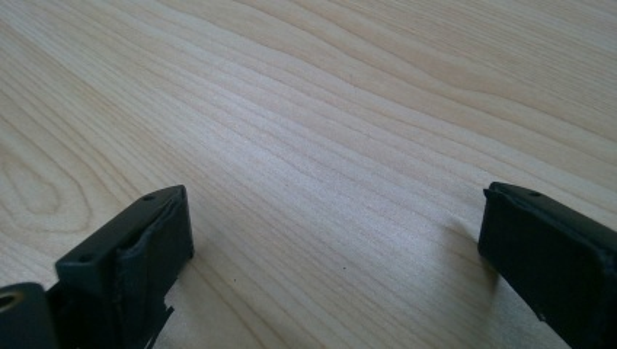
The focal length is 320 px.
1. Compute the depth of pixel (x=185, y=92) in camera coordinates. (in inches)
It's about 6.1 inches away.
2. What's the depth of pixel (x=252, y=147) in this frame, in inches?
Approximately 5.6 inches.
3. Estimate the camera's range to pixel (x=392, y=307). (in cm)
Pixel (x=392, y=307) sits about 11.4 centimetres away.
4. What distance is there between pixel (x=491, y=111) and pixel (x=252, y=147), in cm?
Around 11.4 centimetres, point to point.
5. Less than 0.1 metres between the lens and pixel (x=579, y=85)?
nope
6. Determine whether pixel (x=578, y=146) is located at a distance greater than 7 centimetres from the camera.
yep
